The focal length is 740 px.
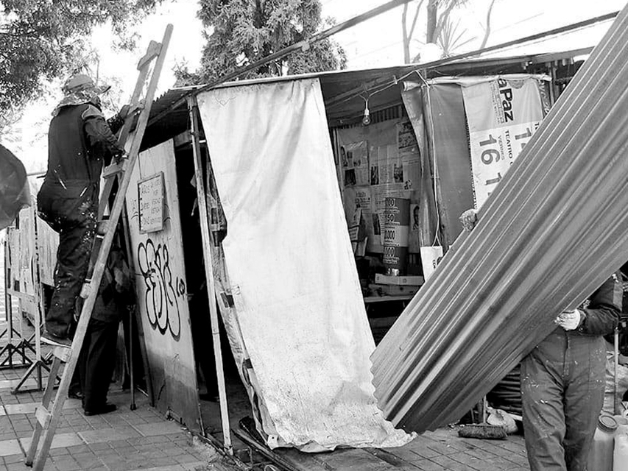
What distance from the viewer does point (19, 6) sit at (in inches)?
347

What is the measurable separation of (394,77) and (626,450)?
10.8 feet

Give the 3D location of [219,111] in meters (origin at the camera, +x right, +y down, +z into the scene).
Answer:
(-0.71, -0.94, 5.62)

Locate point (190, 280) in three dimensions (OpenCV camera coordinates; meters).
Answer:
(-1.25, 0.46, 7.50)

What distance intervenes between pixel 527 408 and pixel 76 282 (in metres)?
3.89

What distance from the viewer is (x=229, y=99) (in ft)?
18.5

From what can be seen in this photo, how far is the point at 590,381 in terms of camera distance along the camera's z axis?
3998mm

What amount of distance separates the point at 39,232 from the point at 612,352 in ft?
22.7

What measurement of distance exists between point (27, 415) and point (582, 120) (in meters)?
6.78

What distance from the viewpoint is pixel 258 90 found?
224 inches

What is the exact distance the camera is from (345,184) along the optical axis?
330 inches

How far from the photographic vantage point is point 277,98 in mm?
5730

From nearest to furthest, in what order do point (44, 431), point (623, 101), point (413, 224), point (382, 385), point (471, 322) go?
1. point (623, 101)
2. point (471, 322)
3. point (382, 385)
4. point (44, 431)
5. point (413, 224)

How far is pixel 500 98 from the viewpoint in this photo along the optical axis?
606 cm

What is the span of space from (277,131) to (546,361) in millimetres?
2785

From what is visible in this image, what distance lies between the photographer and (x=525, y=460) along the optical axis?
538 cm

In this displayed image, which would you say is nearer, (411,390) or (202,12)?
(411,390)

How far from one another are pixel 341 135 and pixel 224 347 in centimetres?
274

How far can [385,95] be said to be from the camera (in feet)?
22.4

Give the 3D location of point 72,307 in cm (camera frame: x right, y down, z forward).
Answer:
(-204, 61, 629)

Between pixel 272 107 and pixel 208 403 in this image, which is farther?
pixel 208 403

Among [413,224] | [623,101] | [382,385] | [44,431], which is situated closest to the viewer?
[623,101]

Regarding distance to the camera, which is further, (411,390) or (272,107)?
(272,107)
